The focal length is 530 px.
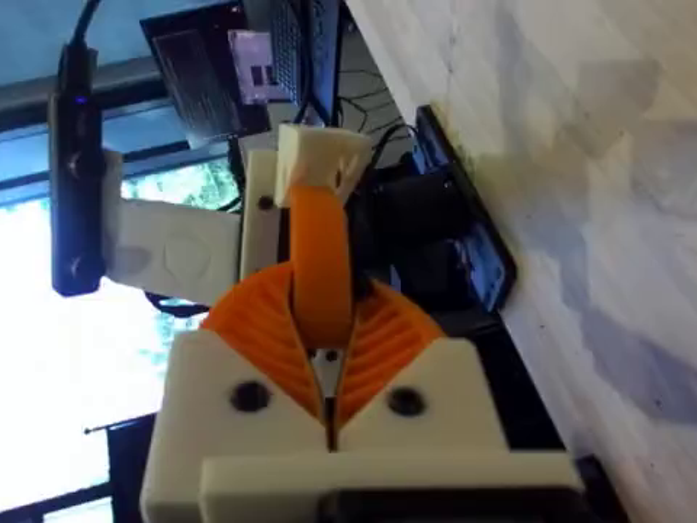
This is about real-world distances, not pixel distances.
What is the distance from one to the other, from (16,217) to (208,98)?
73.36 inches

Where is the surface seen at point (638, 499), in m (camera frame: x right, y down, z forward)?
(0.170, 0.140, 0.324)

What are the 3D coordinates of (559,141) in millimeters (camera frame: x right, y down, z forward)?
(121, -69, 311)

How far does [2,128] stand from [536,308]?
3646mm

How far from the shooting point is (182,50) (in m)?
1.914

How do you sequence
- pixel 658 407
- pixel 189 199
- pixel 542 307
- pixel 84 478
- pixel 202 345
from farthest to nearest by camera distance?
pixel 189 199 > pixel 84 478 > pixel 542 307 > pixel 658 407 > pixel 202 345

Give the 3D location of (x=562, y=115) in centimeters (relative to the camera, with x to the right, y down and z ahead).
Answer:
(11.9, -8.2, 30.2)

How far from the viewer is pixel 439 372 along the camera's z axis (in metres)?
0.148

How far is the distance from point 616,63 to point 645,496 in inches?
9.45

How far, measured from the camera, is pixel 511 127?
0.363m

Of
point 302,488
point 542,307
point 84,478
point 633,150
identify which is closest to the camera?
point 302,488

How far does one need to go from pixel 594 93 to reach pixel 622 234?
72 millimetres

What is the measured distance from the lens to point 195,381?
14.4cm

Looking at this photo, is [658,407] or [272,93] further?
[272,93]

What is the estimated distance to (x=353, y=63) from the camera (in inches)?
100.52

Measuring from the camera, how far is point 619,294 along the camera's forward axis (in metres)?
0.293

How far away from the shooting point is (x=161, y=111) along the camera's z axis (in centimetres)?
334.6

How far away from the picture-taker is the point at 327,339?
17.0 centimetres

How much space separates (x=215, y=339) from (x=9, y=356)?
10.863 ft

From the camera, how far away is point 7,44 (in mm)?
2897

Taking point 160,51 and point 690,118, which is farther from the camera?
point 160,51

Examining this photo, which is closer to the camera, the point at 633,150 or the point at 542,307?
the point at 633,150

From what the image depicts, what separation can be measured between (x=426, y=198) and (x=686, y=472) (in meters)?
0.264
